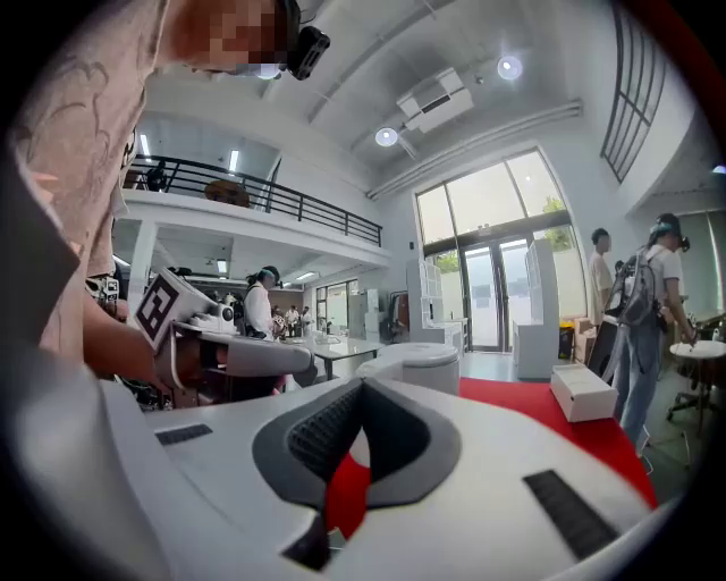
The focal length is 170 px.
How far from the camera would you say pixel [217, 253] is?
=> 2.82 m
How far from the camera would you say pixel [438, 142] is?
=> 2.97 m
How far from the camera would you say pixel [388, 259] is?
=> 4.12 m
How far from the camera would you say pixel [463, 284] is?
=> 3.22 m
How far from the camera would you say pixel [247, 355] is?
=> 0.11 m
